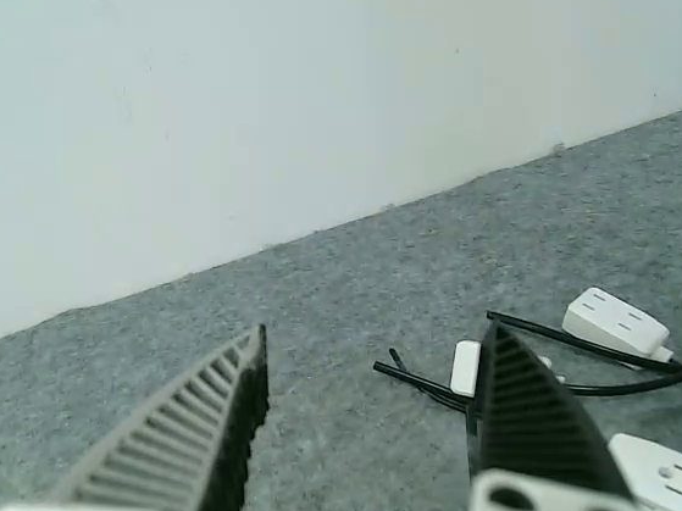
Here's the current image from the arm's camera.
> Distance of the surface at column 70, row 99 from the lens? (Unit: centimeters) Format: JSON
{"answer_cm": 39.9}
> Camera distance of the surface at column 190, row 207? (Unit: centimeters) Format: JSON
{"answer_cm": 47.0}
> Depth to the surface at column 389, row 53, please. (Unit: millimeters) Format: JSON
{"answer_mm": 467}
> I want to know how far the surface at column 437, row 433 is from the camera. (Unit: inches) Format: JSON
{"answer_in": 11.9}
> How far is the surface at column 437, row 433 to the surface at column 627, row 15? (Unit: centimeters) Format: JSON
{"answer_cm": 45.5}
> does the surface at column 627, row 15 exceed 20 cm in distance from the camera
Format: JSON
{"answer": true}
